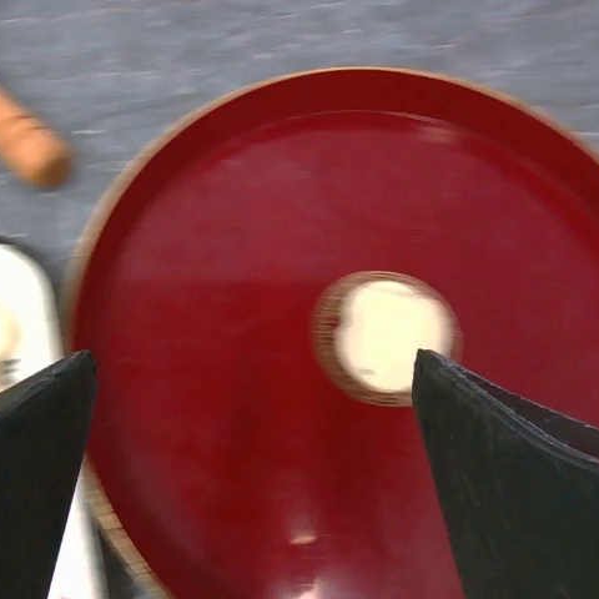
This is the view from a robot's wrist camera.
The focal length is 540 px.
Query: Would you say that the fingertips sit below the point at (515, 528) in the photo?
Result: no
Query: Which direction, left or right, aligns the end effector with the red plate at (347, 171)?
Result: right
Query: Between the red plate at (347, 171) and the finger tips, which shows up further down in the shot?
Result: the finger tips
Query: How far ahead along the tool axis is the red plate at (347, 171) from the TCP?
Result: ~16.4 centimeters
